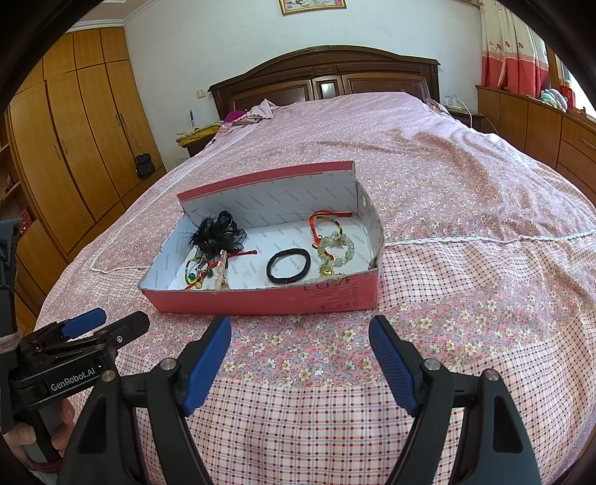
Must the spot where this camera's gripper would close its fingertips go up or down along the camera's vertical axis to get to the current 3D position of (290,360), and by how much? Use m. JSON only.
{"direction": "down", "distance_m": 0.050}

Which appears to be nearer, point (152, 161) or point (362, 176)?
point (362, 176)

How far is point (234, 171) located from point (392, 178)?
0.442m

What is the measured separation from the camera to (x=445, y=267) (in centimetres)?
20.7

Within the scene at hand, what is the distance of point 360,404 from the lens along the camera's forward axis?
0.440 ft

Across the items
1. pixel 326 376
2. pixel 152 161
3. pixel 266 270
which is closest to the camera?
pixel 326 376

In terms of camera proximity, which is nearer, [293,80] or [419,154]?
[419,154]

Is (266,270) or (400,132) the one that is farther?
(400,132)

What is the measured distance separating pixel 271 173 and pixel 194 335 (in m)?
0.220

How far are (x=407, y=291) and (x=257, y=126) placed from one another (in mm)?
1435

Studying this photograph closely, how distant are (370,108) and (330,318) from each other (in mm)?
1406

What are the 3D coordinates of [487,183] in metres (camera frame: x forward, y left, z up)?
(0.277, -0.326, 0.130)

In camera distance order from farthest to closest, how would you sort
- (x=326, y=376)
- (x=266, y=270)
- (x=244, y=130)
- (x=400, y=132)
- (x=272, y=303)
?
(x=244, y=130) → (x=400, y=132) → (x=266, y=270) → (x=272, y=303) → (x=326, y=376)

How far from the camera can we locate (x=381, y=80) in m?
1.353

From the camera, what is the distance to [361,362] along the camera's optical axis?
164mm

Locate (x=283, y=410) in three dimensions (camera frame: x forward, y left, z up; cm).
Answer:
(14.8, 1.1, -11.7)

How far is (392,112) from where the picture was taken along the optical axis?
38.02 inches

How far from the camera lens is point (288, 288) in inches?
7.35

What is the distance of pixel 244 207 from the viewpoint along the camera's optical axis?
0.331 m

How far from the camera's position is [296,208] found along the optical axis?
1.068 feet

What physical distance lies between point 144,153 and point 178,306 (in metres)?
2.485

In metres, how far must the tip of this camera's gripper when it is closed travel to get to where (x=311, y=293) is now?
0.063

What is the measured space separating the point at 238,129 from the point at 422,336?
1.567m

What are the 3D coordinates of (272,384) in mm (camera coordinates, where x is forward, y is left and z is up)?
(168, 21, -104)

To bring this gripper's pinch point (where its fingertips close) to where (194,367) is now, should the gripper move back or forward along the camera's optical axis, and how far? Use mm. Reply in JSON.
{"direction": "back", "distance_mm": 61}

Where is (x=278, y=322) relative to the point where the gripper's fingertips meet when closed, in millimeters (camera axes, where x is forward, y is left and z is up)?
(88, 21, -25)

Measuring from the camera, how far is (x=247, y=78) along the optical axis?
59.33 inches
